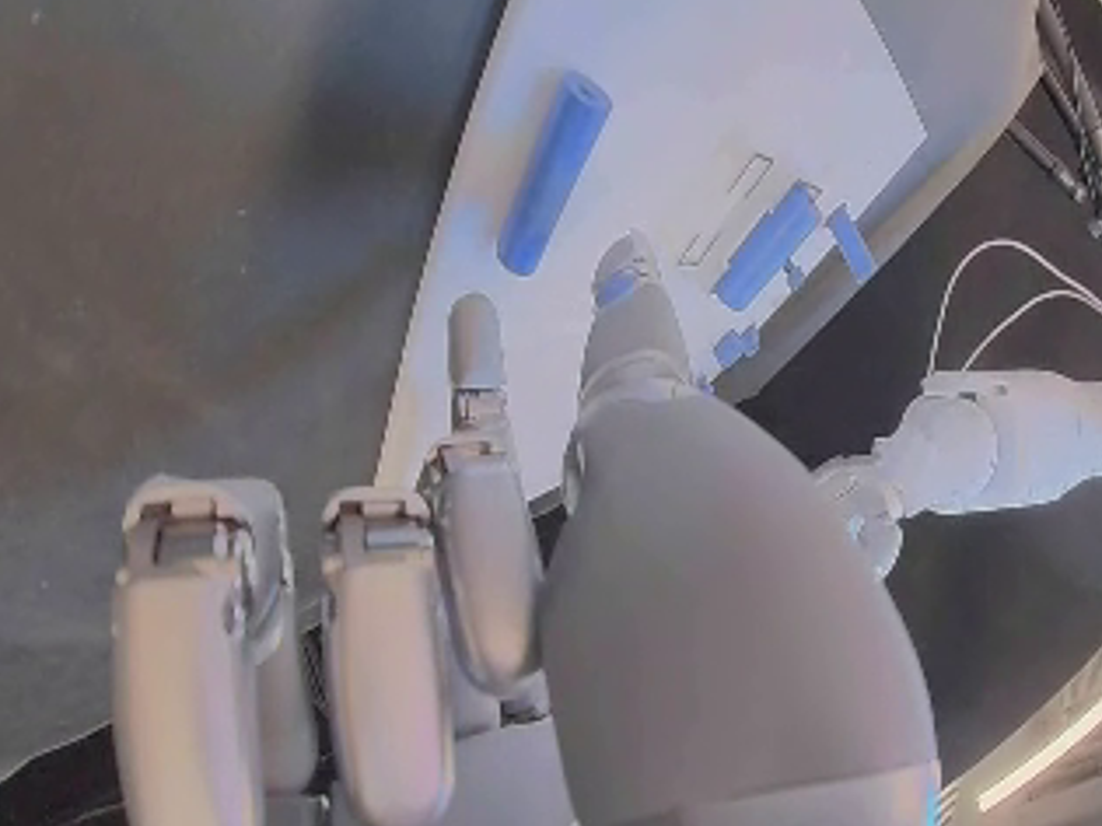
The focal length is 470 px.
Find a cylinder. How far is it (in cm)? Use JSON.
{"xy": [547, 173], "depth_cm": 11.7}
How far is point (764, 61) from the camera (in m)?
0.144
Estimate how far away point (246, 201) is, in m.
0.089
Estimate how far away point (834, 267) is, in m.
0.475
